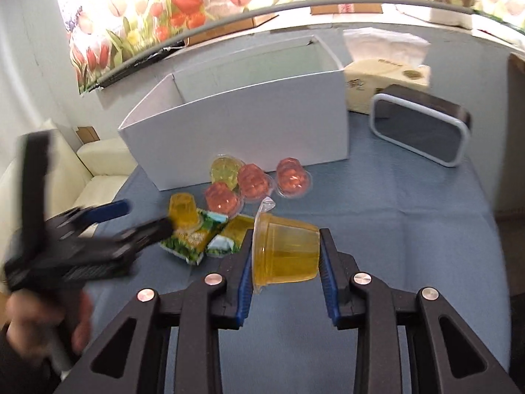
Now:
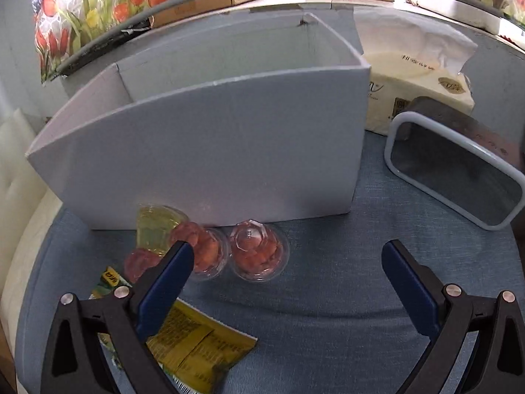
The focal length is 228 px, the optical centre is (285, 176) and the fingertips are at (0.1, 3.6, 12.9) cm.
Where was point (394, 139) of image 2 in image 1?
[374, 113]
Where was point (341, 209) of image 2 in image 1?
[341, 156]
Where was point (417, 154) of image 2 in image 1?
[391, 121]
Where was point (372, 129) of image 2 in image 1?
[364, 112]
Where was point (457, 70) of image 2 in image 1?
[418, 64]
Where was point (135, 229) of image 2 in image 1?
[203, 182]
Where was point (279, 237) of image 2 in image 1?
[305, 171]
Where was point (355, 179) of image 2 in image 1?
[347, 137]
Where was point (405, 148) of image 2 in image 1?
[383, 119]
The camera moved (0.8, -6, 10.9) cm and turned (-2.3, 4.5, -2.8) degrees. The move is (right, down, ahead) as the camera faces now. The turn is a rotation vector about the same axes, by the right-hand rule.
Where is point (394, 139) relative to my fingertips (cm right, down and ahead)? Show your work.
Match in image 1: (374, 113)
Lens distortion: large, but it mostly cancels out here
Corrected for the turn = (374, 113) rotated by (2.3, -4.5, 2.8) degrees = (358, 109)
Shift in x = 358 - 394 = -36 px
Pixels from centre = 358 - 285 = 73 px
Depth = (focal length · move right - pixels from centre · move ahead) / shift = (228 · 0.8 - 73 · 10.9) / (-36) = (182.4 - 795.7) / (-36) = -613.3 / (-36) = 17.0 cm
Right of the camera ≈ 8.9 cm
Down from the camera ≈ -3.1 cm
Offset = (right, down, depth) - fingertips = (8.9, -3.1, 17.0) - (0.1, 3.6, 12.9) = (8.8, -6.7, 4.1) cm
Between the fingers? no
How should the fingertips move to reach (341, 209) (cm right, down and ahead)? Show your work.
Match in image 1: (341, 156)
Lens distortion: small
Corrected for the turn = (341, 156) rotated by (2.3, -4.5, 2.8) degrees = (324, 149)
Shift in y = 149 - 209 = -60 px
Pixels from centre = 149 - 176 = -27 px
Depth = (focal length · move down - pixels from centre · move ahead) / shift = (228 · (-6) - (-27) · 10.9) / (-60) = (-1368 - (-294.3)) / (-60) = -1073.7 / (-60) = 17.9 cm
Right of the camera = (x - centre x) · depth / focal length = (341 - 285) · 17.9 / 228 = 4.4 cm
Down from the camera = (y - centre y) · depth / focal length = (209 - 176) · 17.9 / 228 = 2.6 cm
Offset = (right, down, depth) - fingertips = (4.4, 2.6, 17.9) - (0.1, 3.6, 12.9) = (4.3, -1.0, 5.0) cm
Between the fingers? no
